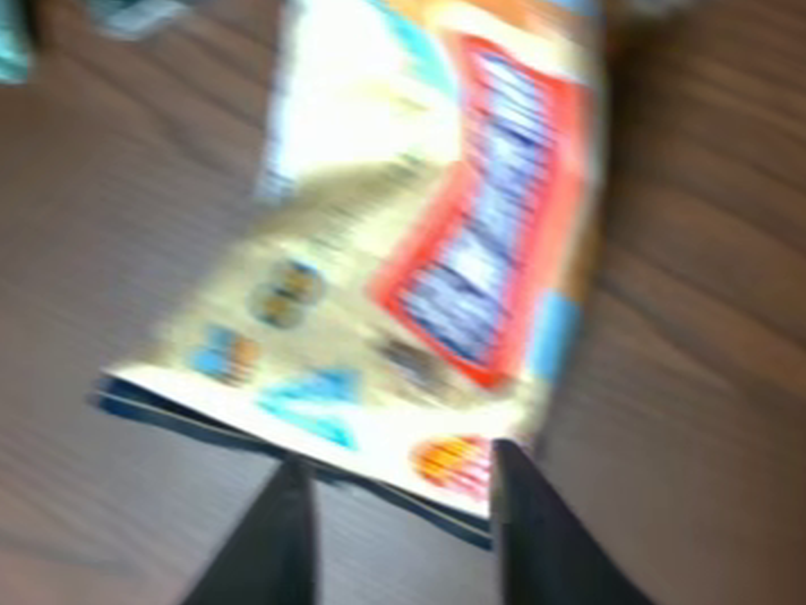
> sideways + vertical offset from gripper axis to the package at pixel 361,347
left: 6 millimeters, then down: 38 millimeters
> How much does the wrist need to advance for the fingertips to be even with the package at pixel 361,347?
about 96 millimeters
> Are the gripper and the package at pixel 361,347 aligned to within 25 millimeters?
no
